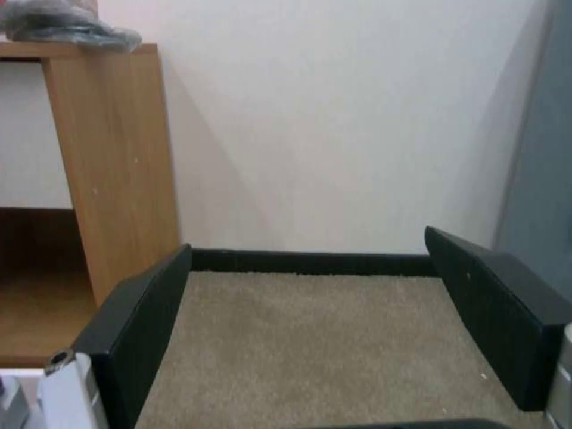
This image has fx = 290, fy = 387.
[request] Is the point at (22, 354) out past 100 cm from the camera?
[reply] no
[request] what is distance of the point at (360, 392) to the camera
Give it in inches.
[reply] 21.5
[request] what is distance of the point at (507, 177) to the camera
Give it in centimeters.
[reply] 71.4
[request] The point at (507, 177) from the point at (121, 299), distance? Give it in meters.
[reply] 0.877
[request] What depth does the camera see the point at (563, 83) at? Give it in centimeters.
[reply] 55.4
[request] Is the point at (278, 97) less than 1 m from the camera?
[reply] yes
